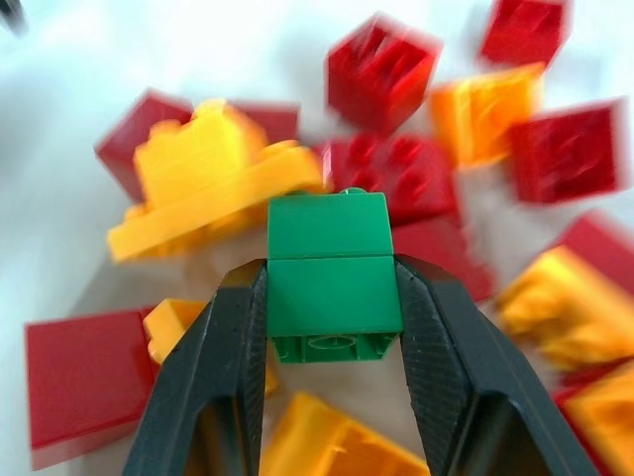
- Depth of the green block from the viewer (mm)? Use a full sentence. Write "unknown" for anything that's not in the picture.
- Measured from the camera, the green block is 91 mm away.
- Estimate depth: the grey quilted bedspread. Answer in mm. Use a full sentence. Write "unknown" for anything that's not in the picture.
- unknown
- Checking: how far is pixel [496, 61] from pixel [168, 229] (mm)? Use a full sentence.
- The segment joining pixel [496, 61] and pixel [168, 229] has a length of 147 mm.
